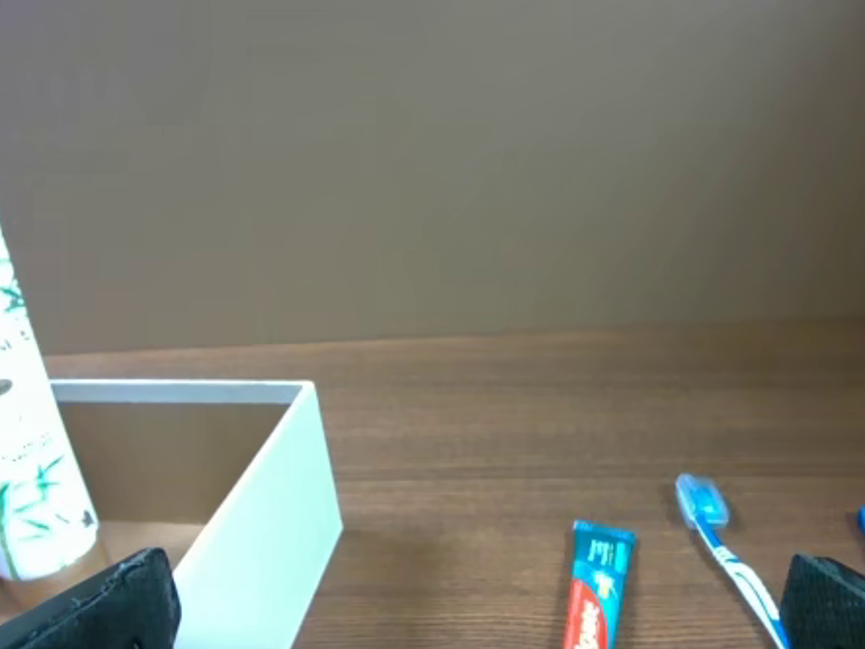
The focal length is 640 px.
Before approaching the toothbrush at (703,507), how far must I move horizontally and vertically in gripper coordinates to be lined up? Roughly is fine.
Right: 5 in / down: 7 in.
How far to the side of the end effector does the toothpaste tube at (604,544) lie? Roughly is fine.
Right: 2 in.
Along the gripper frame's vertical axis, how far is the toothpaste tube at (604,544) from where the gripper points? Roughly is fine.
Down: 7 in.
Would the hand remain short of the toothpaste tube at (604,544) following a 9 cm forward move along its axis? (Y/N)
Y.
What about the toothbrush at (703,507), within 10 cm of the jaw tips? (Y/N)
N.
